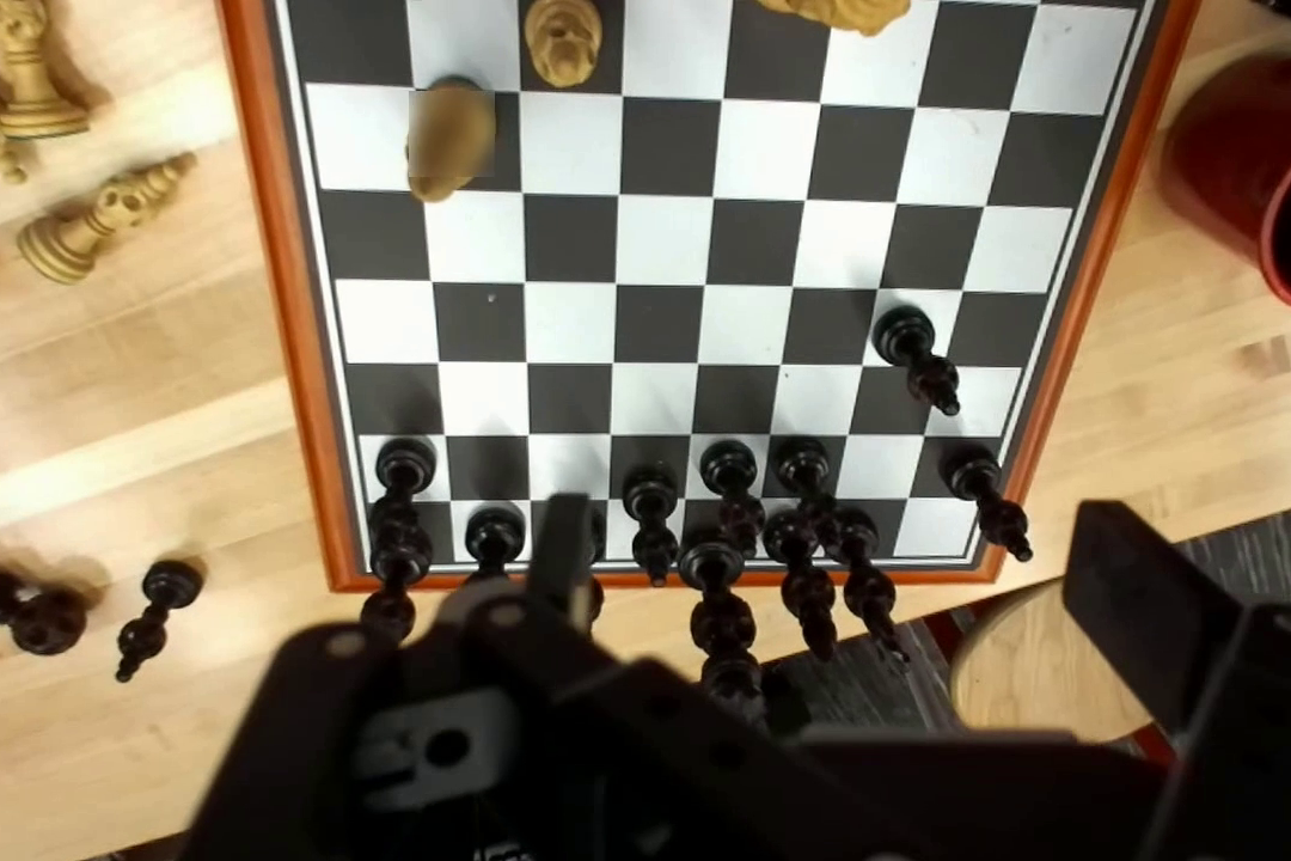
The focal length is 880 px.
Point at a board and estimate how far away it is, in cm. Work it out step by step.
Pixel: (569, 324)
Edges: (279, 295), (1091, 295)
Size in pixels = 1091 - 279 = 812 px
Real size: about 36.3 cm
Depth = focal length * real size / size in pixels = 880 * 36.3 / 812 = 39.3 cm
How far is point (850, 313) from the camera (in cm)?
40.0
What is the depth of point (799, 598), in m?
0.421
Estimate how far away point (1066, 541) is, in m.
0.512
